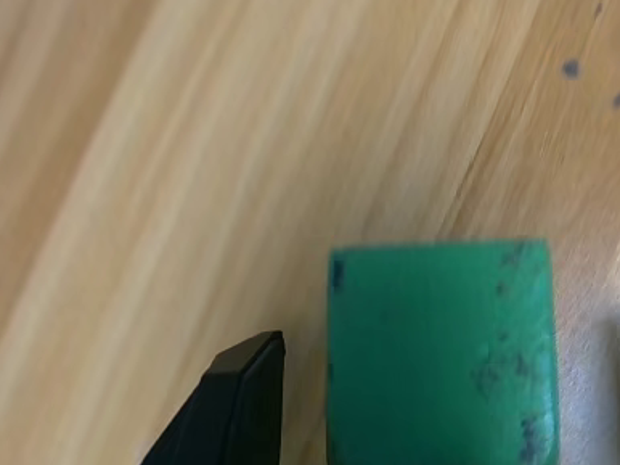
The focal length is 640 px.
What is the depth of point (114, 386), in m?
0.160
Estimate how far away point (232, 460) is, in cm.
8.7
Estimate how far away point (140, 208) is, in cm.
16.7
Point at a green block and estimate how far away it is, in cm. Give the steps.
Pixel: (440, 329)
Edge pixels: (330, 358), (554, 355)
Span in pixels = √((554 − 330)² + (358 − 355)²) = 224 px
Real span ≈ 3.6 cm
Depth = focal length × real span ÷ span in pixels = 640 × 3.6 ÷ 224 = 10.3 cm
